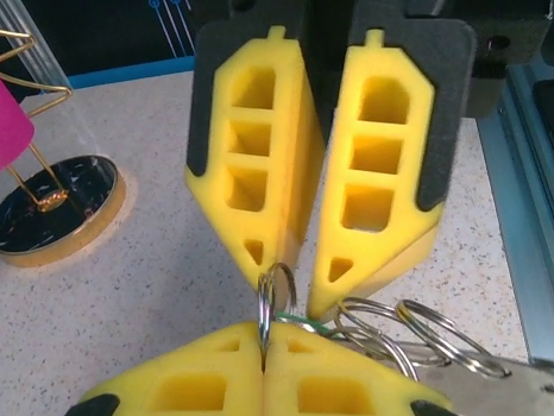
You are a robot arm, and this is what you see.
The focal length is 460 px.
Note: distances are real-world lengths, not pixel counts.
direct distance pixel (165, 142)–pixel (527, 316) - 0.424 m
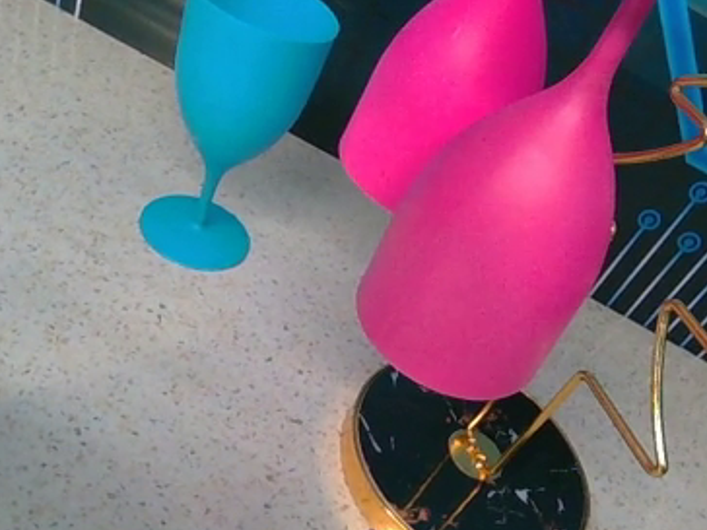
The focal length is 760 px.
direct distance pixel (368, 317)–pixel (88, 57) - 0.442 m
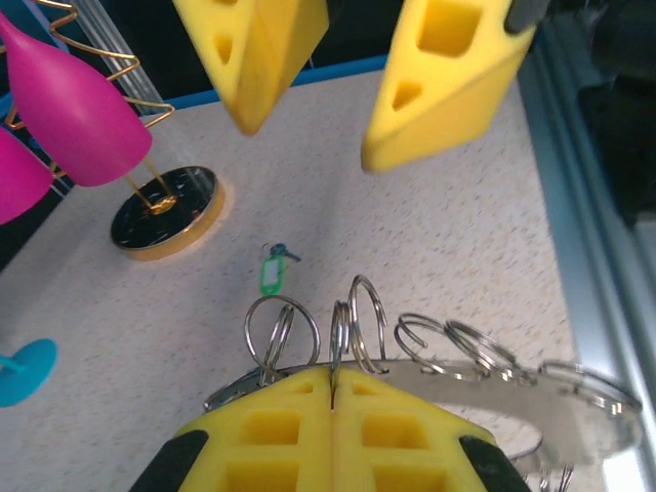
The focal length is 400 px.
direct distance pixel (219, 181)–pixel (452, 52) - 0.481 m
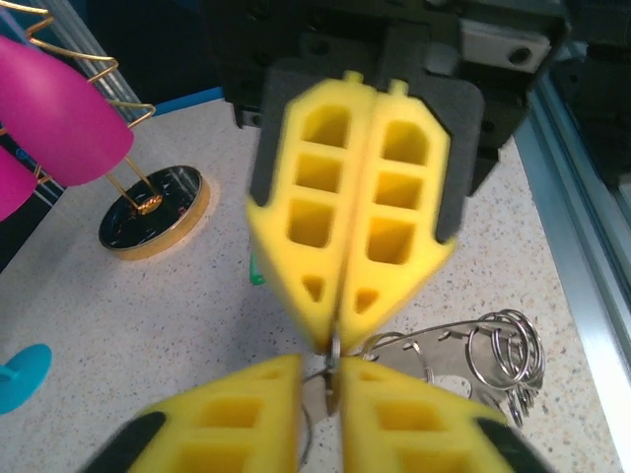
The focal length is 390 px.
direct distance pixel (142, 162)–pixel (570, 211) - 0.607 m
